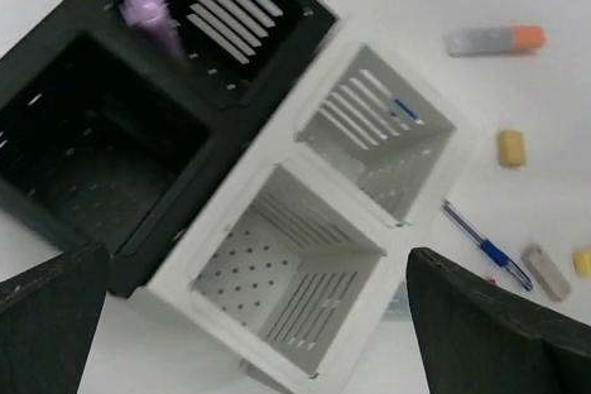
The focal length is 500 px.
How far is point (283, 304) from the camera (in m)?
0.33
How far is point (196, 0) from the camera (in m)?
0.32
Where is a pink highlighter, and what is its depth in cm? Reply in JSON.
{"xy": [152, 14], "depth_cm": 22.9}
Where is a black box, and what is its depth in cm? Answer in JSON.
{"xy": [25, 96], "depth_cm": 21.7}
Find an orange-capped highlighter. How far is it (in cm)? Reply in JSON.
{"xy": [493, 41], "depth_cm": 48.0}
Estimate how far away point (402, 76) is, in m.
0.28
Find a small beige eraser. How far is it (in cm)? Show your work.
Position in the image: (513, 148)
Edge pixels: (511, 130), (511, 167)
Size in the image = 167 - 130 = 37 px
Actual size ~ 3.5 cm
Distance from the camera = focal length * actual size / size in the image = 500 * 3.5 / 37 = 47.3 cm
